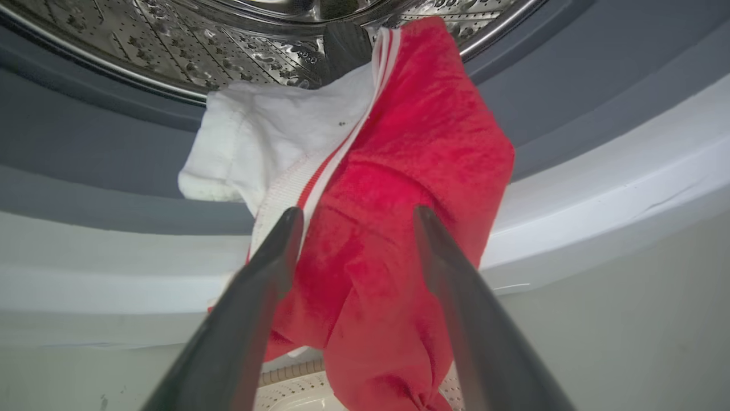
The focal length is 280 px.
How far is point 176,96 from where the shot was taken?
172 millimetres

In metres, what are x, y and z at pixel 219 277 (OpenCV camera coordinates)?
(-0.103, 0.058, 0.199)

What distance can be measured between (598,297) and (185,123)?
0.63 m

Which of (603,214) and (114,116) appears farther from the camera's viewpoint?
(603,214)

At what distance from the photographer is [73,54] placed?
132 mm

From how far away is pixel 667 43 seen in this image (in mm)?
101

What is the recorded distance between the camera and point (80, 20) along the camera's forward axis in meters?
0.14

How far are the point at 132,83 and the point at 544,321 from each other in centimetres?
57.7

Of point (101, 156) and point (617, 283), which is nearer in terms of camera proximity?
point (101, 156)

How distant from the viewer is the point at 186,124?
164mm

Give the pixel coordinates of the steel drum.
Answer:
(171, 40)

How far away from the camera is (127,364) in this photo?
37.6 centimetres

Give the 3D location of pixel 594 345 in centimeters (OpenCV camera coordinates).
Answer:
(36.4, 23.4, 42.2)

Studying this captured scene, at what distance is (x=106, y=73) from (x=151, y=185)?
0.240 ft

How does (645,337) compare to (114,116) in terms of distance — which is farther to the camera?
(645,337)

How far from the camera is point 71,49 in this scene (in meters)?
0.13

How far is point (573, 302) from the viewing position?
1.503 feet

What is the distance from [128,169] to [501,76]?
0.20m

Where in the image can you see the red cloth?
[399,172]
